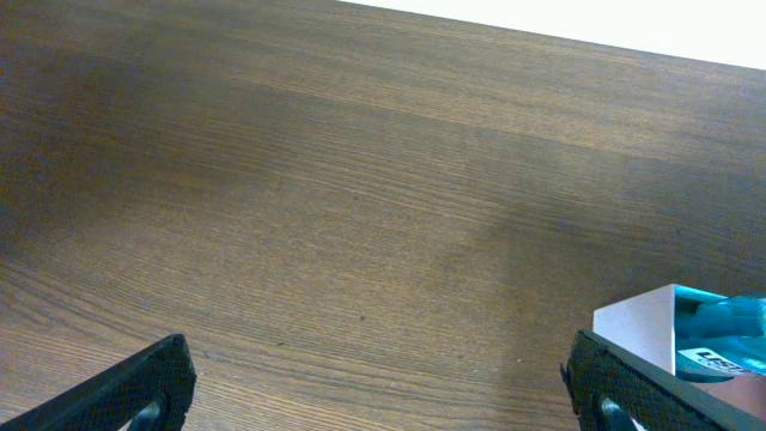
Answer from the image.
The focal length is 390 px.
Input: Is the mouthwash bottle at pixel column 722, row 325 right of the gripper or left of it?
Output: right
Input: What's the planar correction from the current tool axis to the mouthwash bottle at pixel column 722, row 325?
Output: 0.182 m to the right / 0.071 m down
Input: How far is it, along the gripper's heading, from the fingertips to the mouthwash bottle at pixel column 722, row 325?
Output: 0.089 m
